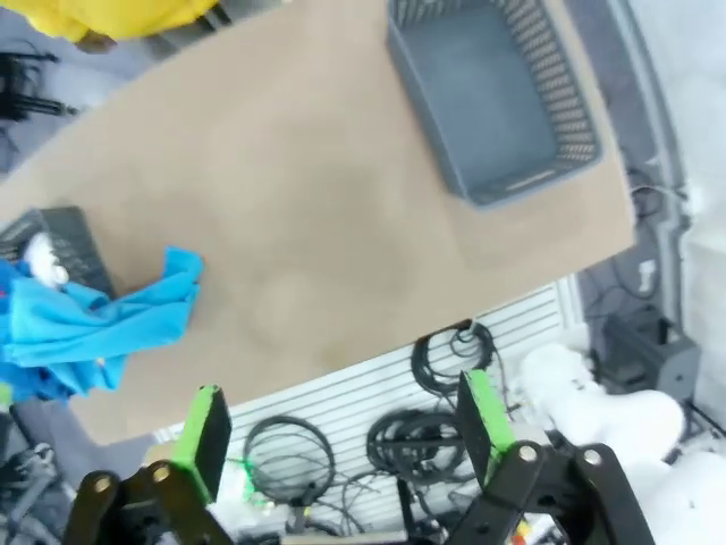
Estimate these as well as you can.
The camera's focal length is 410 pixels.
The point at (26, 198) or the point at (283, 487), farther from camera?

point at (283, 487)

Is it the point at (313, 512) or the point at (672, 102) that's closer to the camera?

point at (313, 512)

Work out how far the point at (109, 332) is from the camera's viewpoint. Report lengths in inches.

19.8

